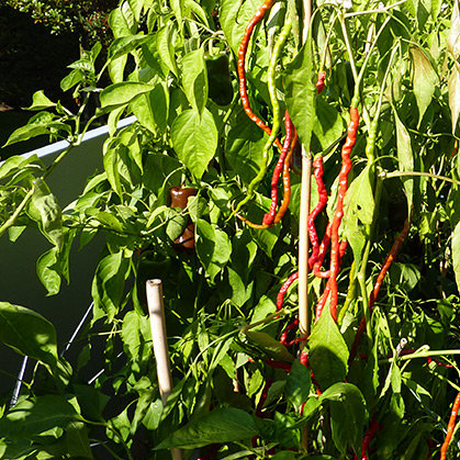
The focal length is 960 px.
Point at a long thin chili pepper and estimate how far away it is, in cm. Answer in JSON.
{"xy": [340, 208], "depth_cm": 103.1}
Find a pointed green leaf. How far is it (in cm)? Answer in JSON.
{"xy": [212, 429], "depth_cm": 93.3}
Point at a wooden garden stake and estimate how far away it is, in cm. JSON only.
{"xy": [161, 346], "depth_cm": 107.8}
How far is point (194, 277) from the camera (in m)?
1.39
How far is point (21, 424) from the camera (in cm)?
98.2
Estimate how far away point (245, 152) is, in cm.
114.9
